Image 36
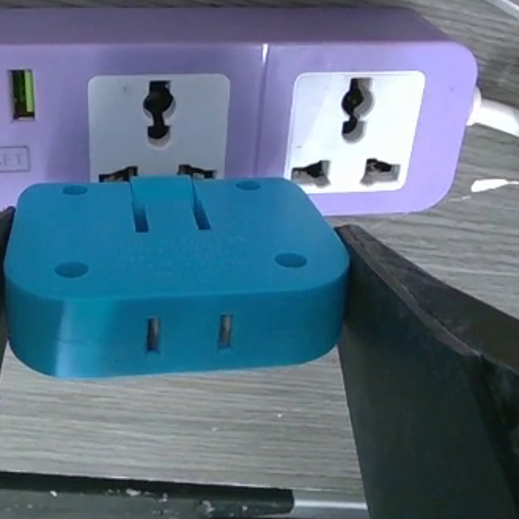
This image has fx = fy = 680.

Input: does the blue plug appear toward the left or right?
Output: left
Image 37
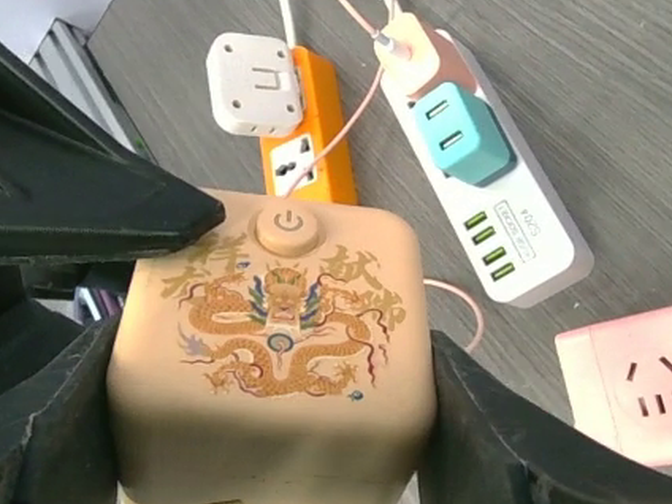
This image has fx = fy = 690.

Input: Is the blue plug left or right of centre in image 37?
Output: right
